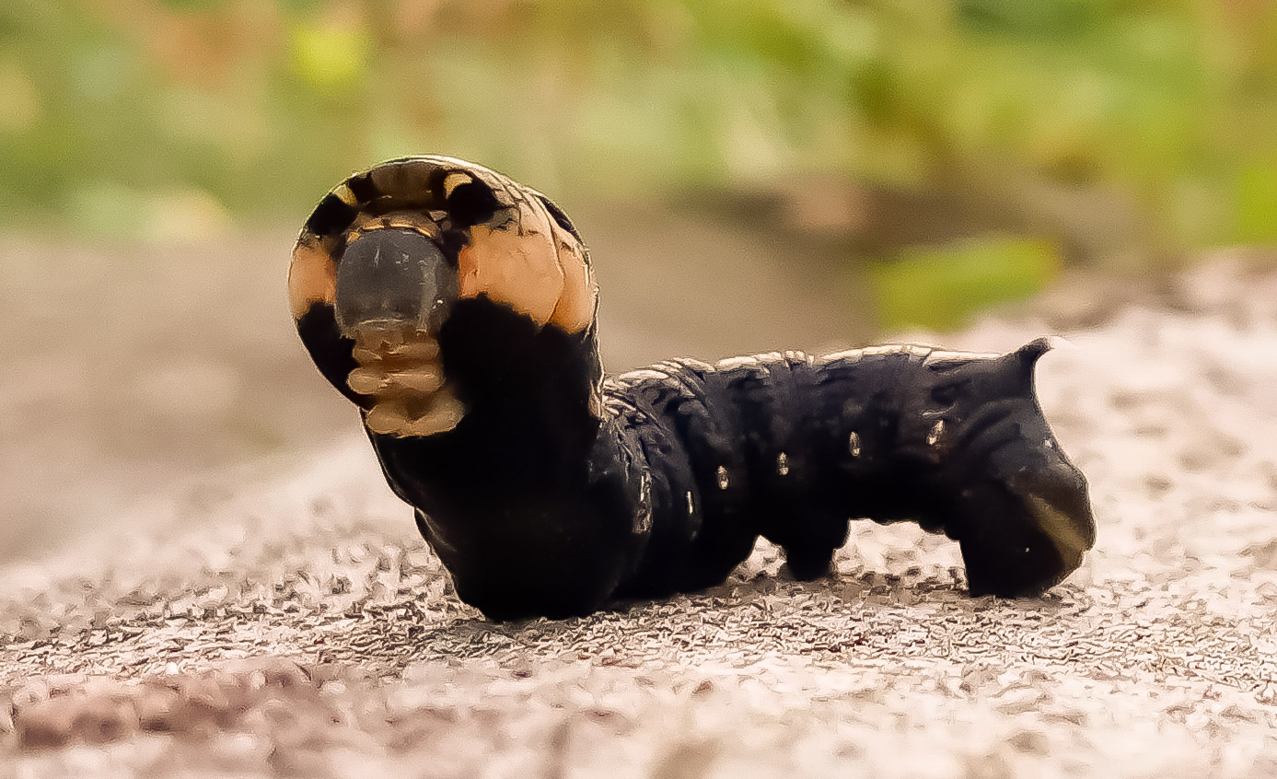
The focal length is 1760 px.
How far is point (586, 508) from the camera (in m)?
0.099
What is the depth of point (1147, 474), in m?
0.144
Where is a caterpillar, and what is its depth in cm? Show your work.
Location: (653, 437)
Opposite edges: (296, 316), (1093, 539)
Size in the image = sqrt((1093 - 296)^2 + (539 - 316)^2) = 828 px
Actual size ≈ 4.7 cm
Depth = focal length * actual size / size in the image = 1760 * 4.7 / 828 = 10.0 cm
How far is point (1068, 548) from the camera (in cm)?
10.9
